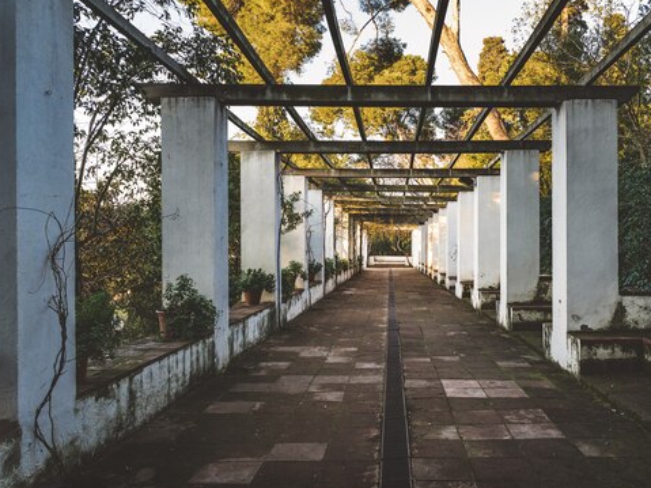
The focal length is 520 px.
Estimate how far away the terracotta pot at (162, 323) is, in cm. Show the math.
Opposite edges: (159, 309), (164, 340)
Real size ~ 35.4 cm
Size in the image = sqrt((164 - 159)**2 + (340 - 309)**2) = 31 px
Depth = focal length * real size / size in the image = 520 * 35.4 / 31 = 593.8 cm
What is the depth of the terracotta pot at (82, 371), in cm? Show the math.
Opposite edges: (82, 355), (80, 383)
Real size ~ 21.7 cm
Size in the image = sqrt((82 - 80)**2 + (383 - 355)**2) = 28 px
Depth = focal length * real size / size in the image = 520 * 21.7 / 28 = 403.0 cm
